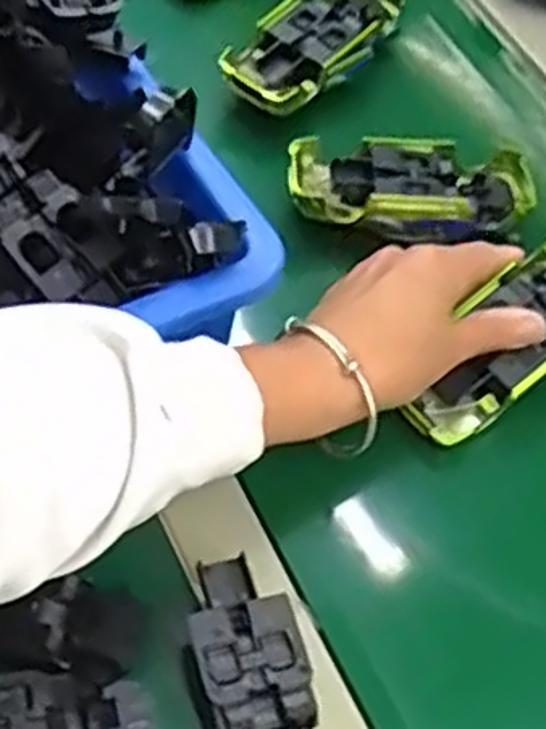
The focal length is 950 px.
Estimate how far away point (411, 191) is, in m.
0.510
